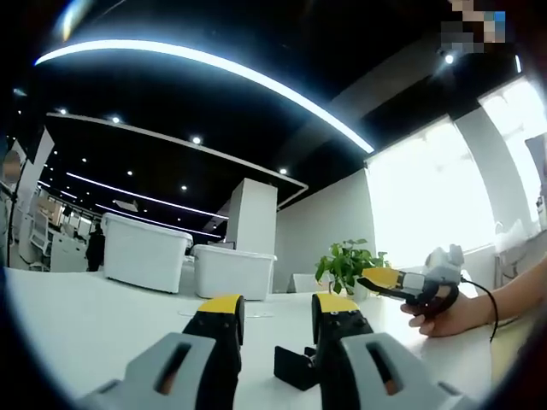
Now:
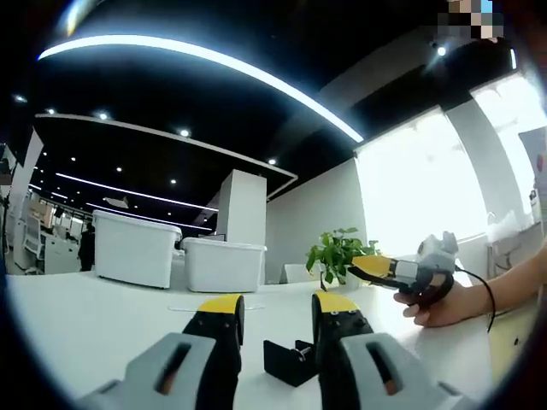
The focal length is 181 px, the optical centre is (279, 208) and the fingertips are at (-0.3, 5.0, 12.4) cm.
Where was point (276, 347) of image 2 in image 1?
[286, 353]
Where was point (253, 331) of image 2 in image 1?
[260, 337]
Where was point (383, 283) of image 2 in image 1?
[390, 294]
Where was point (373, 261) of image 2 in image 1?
[382, 273]
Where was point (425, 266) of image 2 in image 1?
[431, 278]
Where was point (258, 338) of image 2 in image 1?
[266, 344]
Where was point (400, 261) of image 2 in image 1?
[408, 273]
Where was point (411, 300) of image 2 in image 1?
[417, 310]
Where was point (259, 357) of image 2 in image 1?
[269, 362]
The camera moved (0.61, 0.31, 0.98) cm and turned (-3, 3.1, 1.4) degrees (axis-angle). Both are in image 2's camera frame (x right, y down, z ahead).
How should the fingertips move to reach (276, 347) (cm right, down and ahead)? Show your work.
Match in image 1: (286, 353)
Lens distortion: too large to triangulate
Depth by eye: about 14.3 cm
Right of the camera: about -0.3 cm
Down from the camera: about 14.2 cm
From the fingertips = (right, down, depth) - fingertips = (-0.3, 14.2, 14.3) - (-0.3, 5.0, 12.4) = (0.0, 9.2, 1.9) cm
Would the fingertips close on that exact spot? no
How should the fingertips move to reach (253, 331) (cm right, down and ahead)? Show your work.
Match in image 1: (260, 337)
Lens distortion: too large to triangulate
Depth by eye: about 29.7 cm
Right of the camera: about -5.1 cm
Down from the camera: about 24.7 cm
From the fingertips = (right, down, depth) - fingertips = (-5.1, 24.7, 29.7) - (-0.3, 5.0, 12.4) = (-4.8, 19.7, 17.3) cm
Would the fingertips close on that exact spot? no
